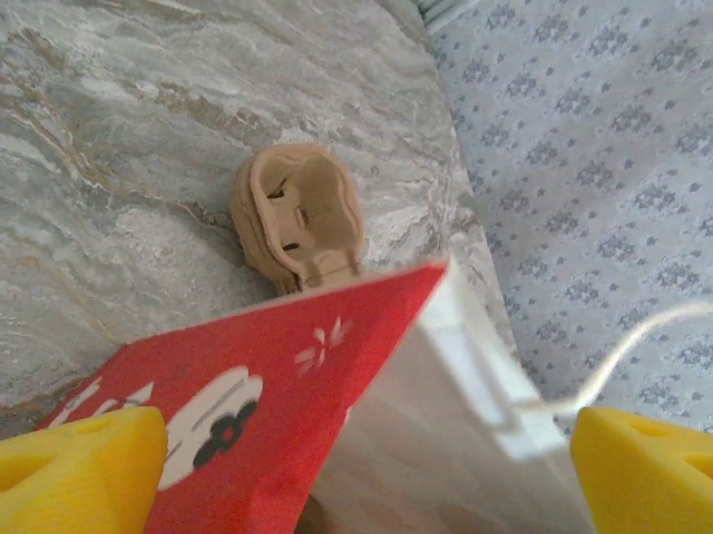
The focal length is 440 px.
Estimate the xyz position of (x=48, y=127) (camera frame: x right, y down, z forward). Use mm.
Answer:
(-212, -95, 292)

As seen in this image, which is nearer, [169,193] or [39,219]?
[39,219]

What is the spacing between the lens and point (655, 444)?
71mm

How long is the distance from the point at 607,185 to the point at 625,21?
22.3 cm

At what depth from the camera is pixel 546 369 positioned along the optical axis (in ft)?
2.485

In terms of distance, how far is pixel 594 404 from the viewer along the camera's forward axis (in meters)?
0.713

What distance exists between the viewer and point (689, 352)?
61.5 cm

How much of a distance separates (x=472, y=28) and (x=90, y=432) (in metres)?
0.826

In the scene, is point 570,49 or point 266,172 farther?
point 570,49

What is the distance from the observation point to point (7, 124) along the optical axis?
276 millimetres

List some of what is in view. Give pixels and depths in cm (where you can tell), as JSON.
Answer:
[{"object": "tan pulp holder", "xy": [302, 217], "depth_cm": 39.3}, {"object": "white string handle", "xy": [616, 353]}]

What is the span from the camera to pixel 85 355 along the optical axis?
11.03 inches

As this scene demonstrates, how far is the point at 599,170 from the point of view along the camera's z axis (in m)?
0.651

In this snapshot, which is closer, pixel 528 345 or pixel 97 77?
pixel 97 77

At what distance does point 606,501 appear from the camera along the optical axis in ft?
0.266

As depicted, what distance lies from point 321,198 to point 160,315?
162 mm

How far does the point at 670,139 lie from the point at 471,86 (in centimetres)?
31.7

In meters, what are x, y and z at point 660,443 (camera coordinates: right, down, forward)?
(0.049, 0.029, 0.071)
